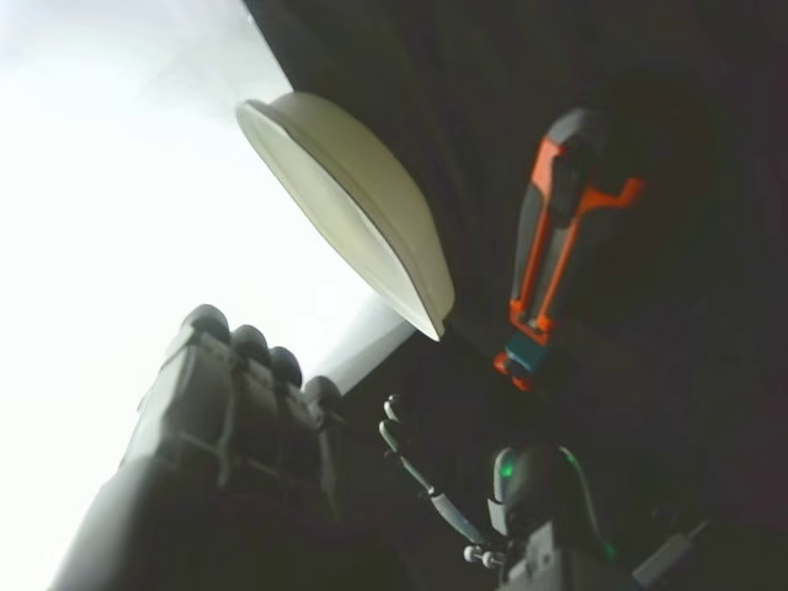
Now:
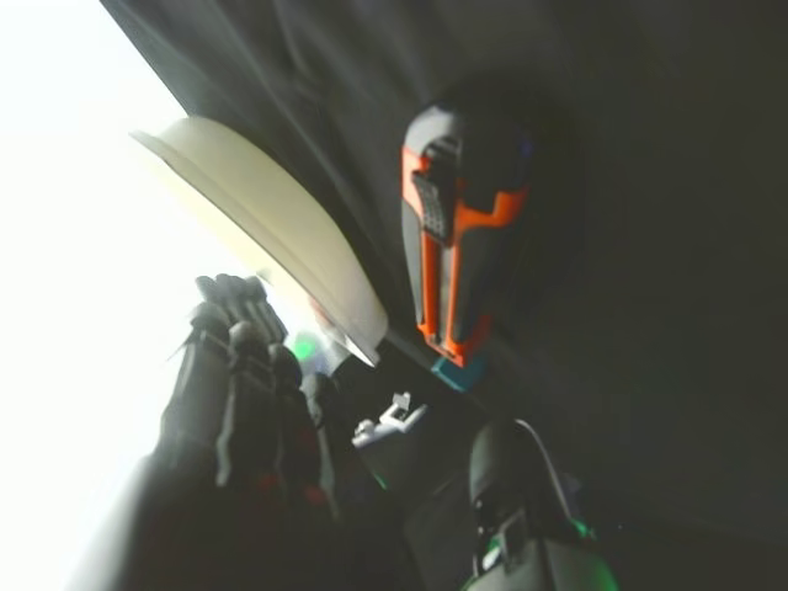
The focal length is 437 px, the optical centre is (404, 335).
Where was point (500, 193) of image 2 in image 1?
[631, 179]
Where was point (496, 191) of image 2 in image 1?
[628, 177]
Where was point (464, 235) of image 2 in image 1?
[586, 215]
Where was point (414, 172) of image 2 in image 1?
[554, 158]
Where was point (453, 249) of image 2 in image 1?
[571, 228]
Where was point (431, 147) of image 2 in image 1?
[575, 136]
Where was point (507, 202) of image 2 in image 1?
[636, 187]
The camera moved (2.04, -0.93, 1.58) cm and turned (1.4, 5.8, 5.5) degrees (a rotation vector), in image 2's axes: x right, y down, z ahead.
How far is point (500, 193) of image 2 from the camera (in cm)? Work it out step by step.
Match in image 1: (631, 179)
Lens distortion: too large to triangulate
Depth ~ 9.0 cm
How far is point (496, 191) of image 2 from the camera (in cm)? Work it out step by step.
Match in image 1: (628, 177)
Lens distortion: too large to triangulate
Depth ~ 9.0 cm
